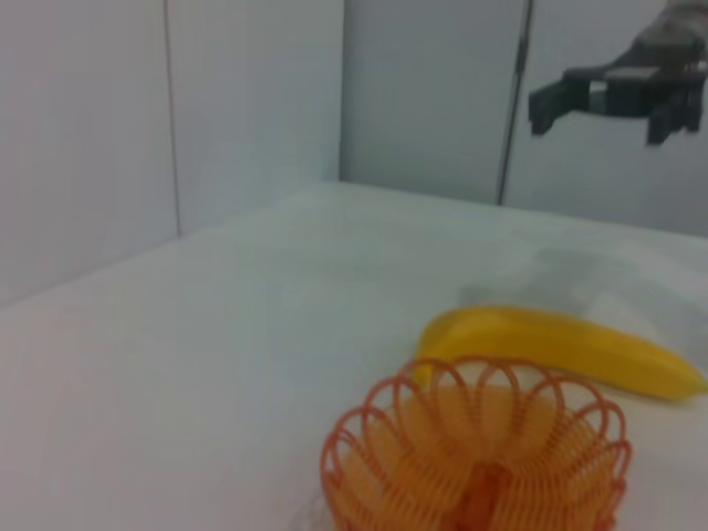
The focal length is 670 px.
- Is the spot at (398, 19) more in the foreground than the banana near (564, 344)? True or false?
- False.
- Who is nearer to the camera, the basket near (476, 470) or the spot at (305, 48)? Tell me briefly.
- Looks like the basket near (476, 470).
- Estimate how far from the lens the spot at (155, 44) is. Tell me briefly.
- The spot at (155, 44) sits about 62.6 centimetres away.
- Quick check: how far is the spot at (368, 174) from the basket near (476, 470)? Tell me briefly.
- ~69.7 centimetres
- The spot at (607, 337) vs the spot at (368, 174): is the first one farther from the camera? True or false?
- False.
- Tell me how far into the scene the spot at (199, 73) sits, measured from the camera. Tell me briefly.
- 68.7 centimetres, roughly.
